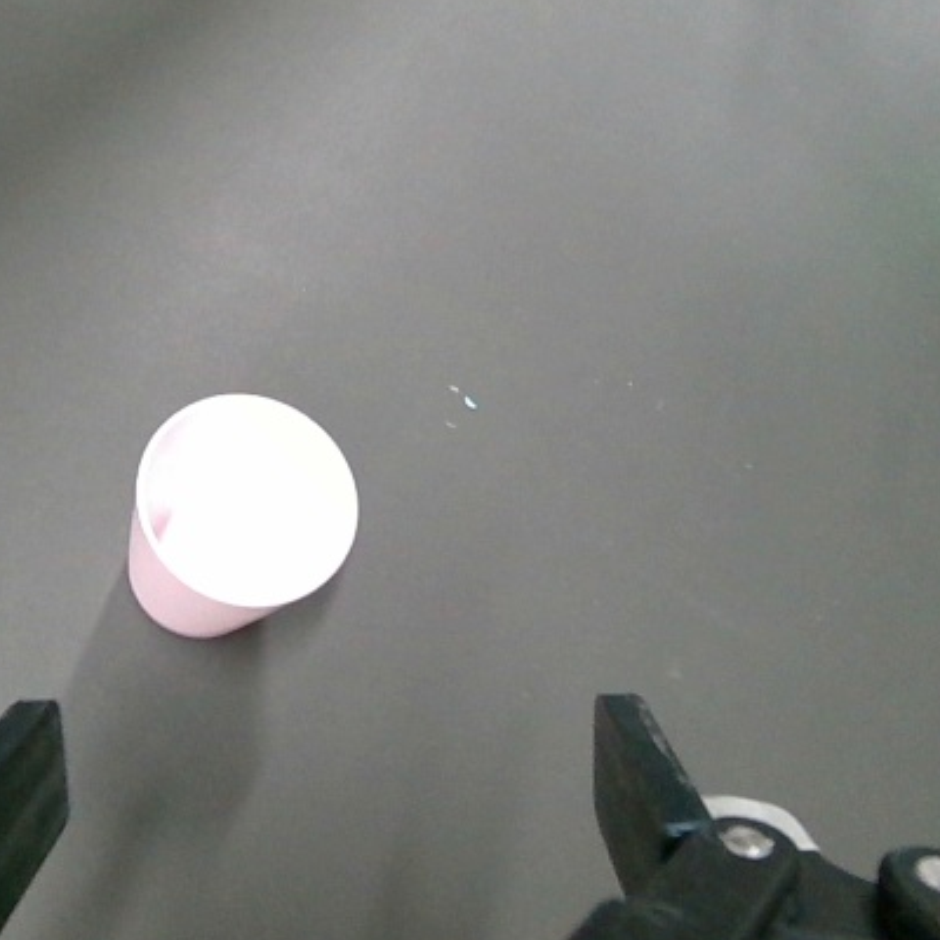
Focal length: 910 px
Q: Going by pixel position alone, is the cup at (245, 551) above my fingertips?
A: Yes.
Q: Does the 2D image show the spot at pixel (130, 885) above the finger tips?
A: No.
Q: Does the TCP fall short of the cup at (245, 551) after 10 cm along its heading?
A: Yes.
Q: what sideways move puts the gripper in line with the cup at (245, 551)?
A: Left: 5.0 cm.
